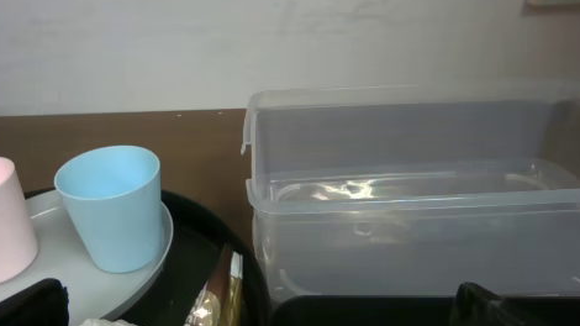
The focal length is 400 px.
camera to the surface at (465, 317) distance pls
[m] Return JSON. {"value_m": 0.092}
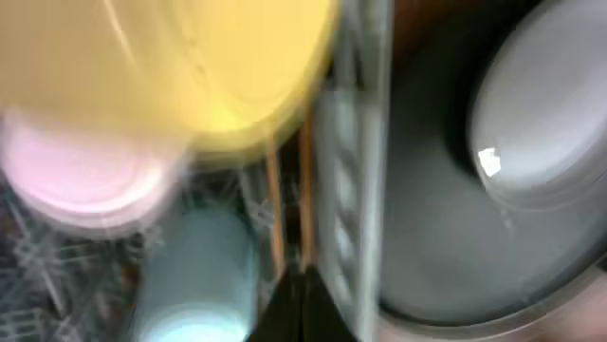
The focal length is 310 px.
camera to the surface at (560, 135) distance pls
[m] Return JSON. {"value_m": 0.312}
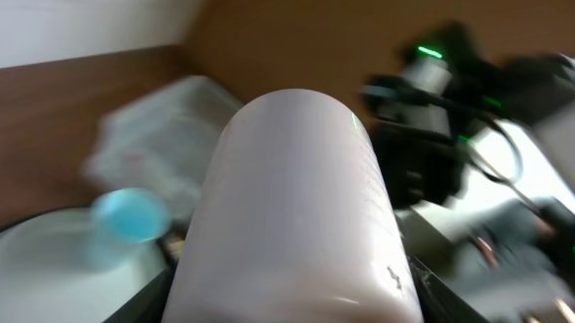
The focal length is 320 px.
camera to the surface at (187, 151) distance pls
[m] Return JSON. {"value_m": 0.682}
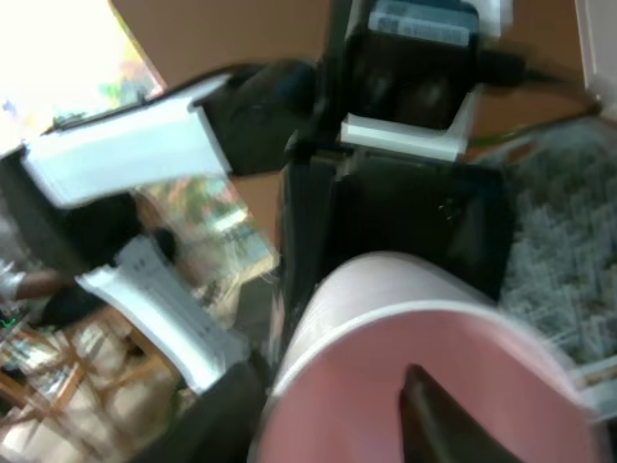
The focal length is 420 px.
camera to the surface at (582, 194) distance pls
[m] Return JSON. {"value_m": 0.631}
